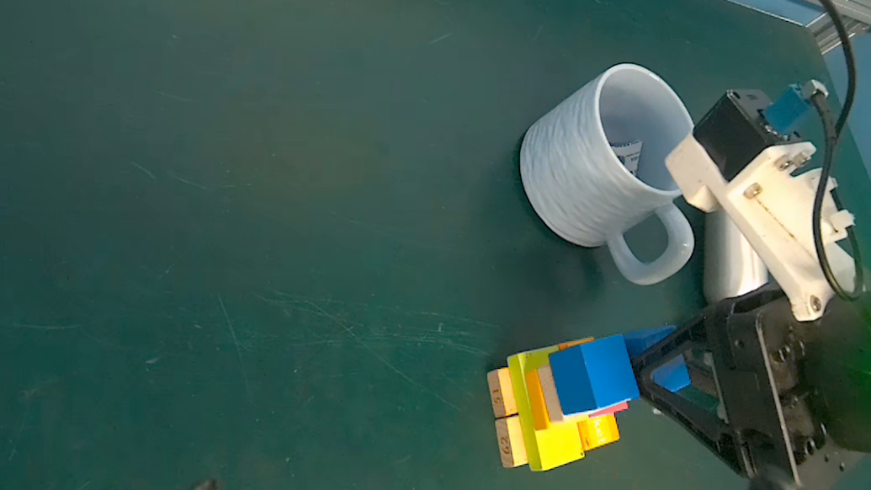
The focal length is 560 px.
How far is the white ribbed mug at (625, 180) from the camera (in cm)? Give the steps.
Real size: about 12.5 cm
Edges: (565, 98), (686, 262)
Size in pixels = sqrt((686 - 565)^2 + (262 - 98)^2) = 204 px
Distance from the camera = focal length * real size / size in pixels = 560 * 12.5 / 204 = 34.3 cm
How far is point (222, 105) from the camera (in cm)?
32.6
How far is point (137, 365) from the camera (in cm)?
26.2
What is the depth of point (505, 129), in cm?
42.1
